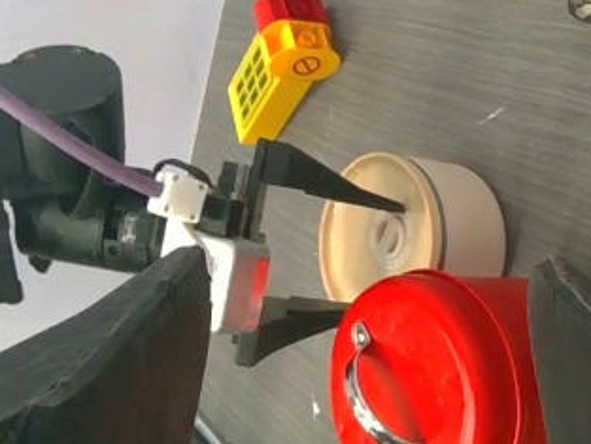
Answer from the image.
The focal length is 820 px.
distance from camera to the point at x=153, y=350, in mm?
approximately 117 millimeters
How far back from the lens is the point at x=248, y=227, in mm?
approximately 419 millimeters
Which is farther from the spot the photo was taken from, the point at x=569, y=91 or the yellow-and-red toy block @ x=280, y=63?
the yellow-and-red toy block @ x=280, y=63
Any idea how far the metal-handled lid @ x=433, y=395 is from the yellow-and-red toy block @ x=280, y=63, in mm?
approximately 399 millimeters
Estimate the distance between the camera and the point at x=278, y=382. (in mm)
approximately 742 millimeters
Is the point at x=337, y=21 or the metal-handled lid @ x=433, y=395 the nearer one?
the metal-handled lid @ x=433, y=395
